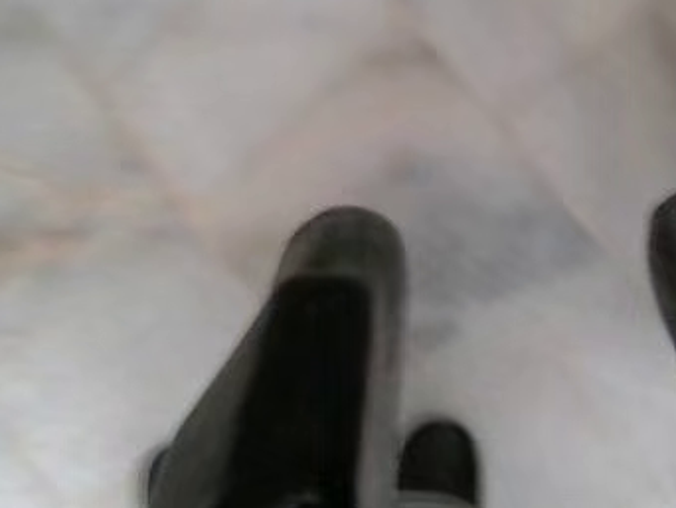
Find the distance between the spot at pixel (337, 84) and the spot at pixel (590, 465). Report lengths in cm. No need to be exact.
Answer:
38 cm
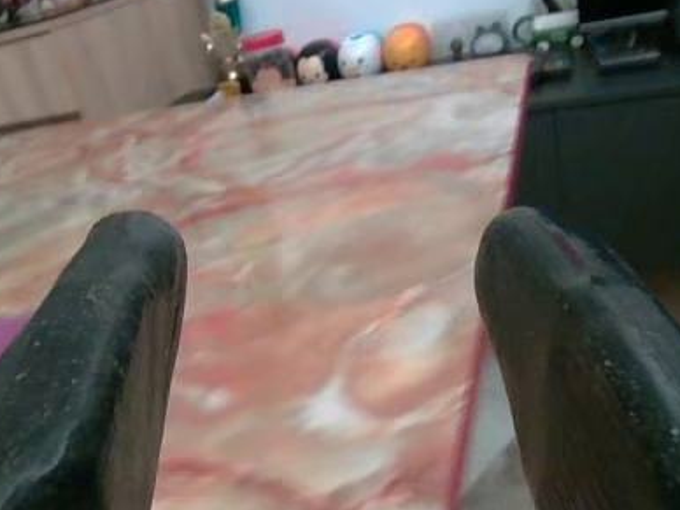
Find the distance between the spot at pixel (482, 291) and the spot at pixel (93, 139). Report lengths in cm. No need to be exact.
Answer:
96 cm
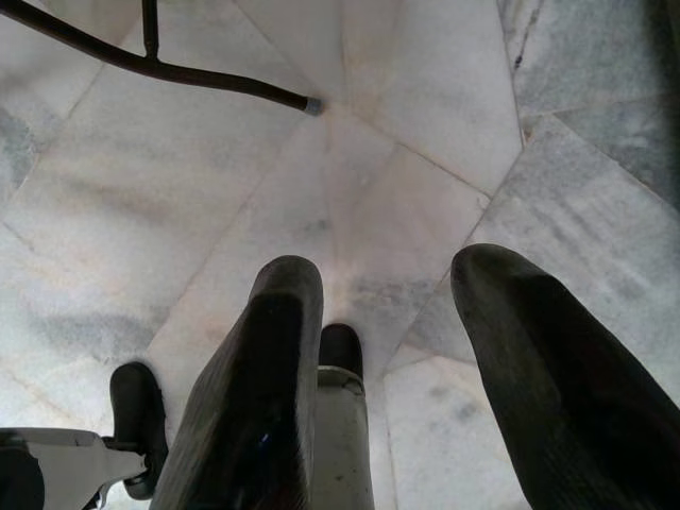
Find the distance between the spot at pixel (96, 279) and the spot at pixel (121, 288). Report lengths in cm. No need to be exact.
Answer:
4 cm
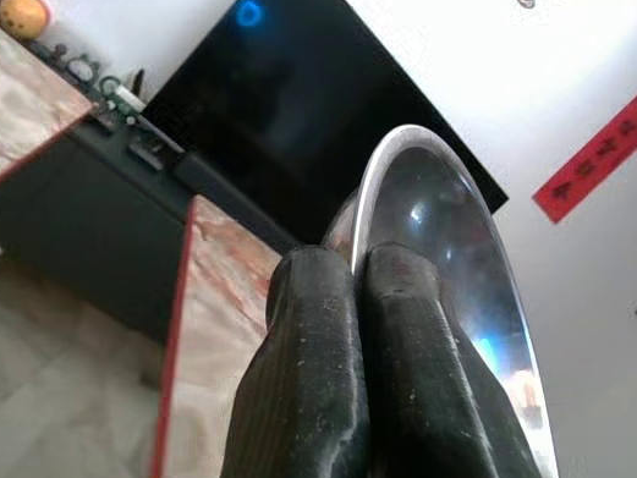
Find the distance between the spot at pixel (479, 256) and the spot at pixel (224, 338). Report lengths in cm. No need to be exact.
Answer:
31 cm
